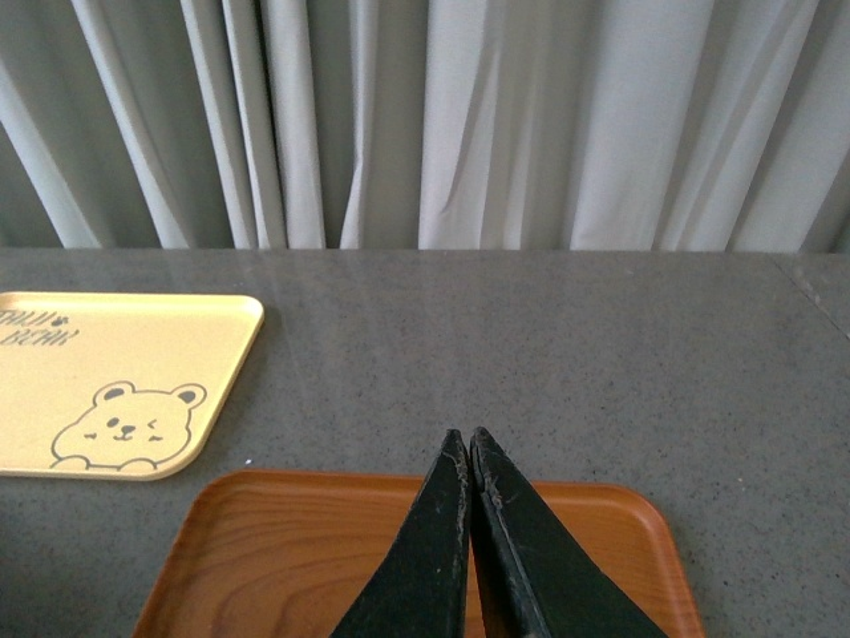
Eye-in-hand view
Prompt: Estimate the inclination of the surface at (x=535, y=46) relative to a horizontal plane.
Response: Approx. 89°

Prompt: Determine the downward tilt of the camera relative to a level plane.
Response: Approx. 36°

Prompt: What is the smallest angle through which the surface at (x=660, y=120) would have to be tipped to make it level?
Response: Approx. 88°

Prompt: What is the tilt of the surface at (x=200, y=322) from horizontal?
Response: Approx. 1°

